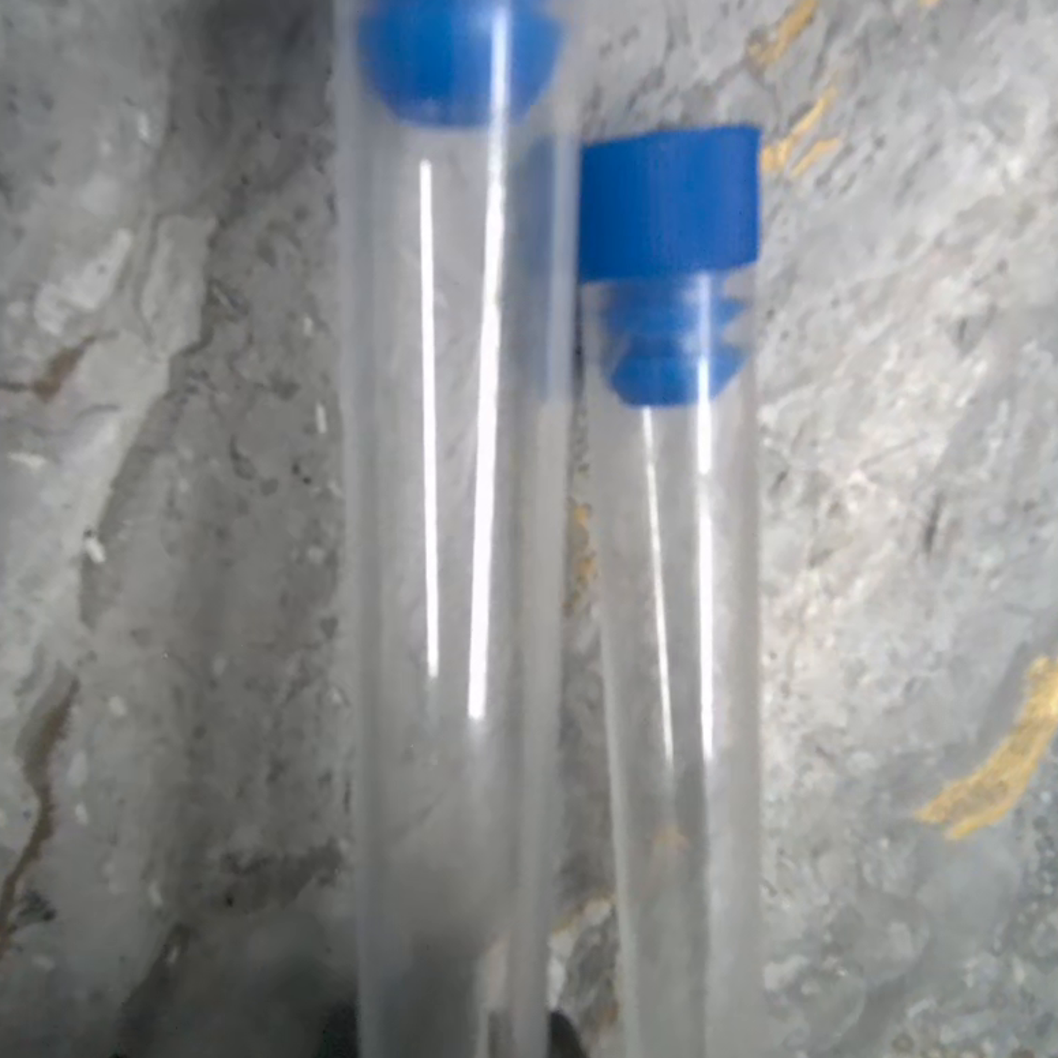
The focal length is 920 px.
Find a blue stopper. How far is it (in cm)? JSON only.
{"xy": [691, 195], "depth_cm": 7.5}
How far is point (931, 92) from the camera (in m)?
0.085
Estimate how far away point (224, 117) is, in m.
0.082
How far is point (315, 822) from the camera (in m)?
0.098
